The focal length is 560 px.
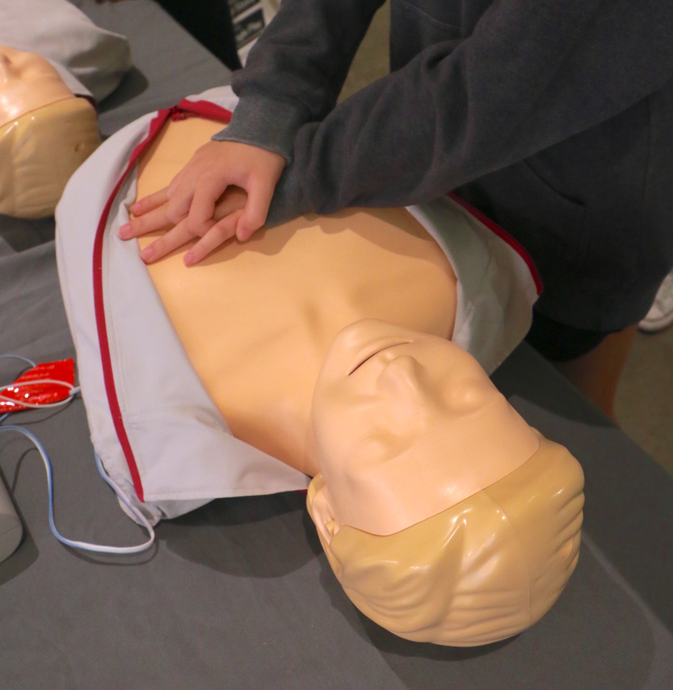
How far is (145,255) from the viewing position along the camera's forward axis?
68 cm

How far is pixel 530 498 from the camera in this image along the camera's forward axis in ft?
1.56

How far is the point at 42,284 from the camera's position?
96 centimetres

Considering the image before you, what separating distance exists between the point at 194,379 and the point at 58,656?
1.21 feet

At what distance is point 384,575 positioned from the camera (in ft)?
1.58

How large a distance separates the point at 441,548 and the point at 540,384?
19.4 inches

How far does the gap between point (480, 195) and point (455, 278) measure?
21cm

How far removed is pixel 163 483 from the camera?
24.1 inches

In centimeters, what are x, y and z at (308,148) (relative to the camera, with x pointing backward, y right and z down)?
(-63, -3, -22)

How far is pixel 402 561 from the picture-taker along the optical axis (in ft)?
1.55

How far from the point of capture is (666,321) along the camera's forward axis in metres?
1.56

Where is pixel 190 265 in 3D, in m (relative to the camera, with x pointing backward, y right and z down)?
(-0.66, -0.17, -0.09)

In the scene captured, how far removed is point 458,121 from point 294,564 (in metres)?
0.56

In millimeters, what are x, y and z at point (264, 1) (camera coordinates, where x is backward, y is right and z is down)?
(-1668, -212, -1018)

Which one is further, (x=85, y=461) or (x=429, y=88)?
(x=85, y=461)

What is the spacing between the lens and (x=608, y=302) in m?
0.80

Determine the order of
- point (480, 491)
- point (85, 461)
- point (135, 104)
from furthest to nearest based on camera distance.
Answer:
point (135, 104)
point (85, 461)
point (480, 491)

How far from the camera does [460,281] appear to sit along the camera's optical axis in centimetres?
68

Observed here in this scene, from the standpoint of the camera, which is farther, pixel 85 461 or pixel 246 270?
pixel 85 461

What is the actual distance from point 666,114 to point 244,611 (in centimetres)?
74

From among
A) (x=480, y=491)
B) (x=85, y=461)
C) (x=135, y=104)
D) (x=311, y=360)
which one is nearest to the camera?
(x=480, y=491)

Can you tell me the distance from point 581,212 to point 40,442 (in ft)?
2.61

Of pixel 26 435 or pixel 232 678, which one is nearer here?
pixel 232 678
